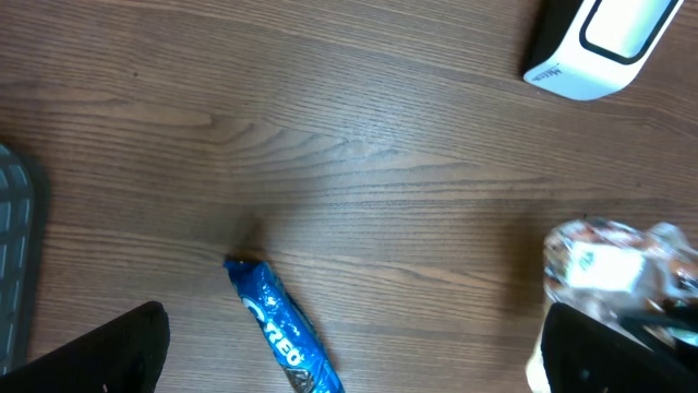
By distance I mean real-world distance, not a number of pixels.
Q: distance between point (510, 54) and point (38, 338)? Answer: 55.3 centimetres.
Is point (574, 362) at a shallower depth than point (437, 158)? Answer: Yes.
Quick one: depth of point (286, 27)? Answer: 33.7 centimetres.
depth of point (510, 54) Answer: 37.9 centimetres.
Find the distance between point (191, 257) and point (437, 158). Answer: 27.1 centimetres.
